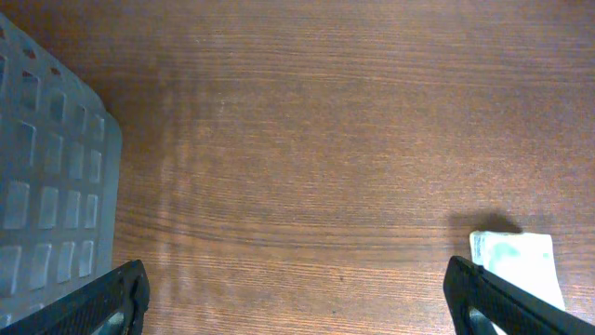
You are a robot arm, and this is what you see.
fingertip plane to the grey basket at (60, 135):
0.134 metres
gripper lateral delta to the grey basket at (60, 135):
0.172 metres to the left
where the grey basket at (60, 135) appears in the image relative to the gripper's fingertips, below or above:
above
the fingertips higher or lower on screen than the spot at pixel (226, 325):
higher
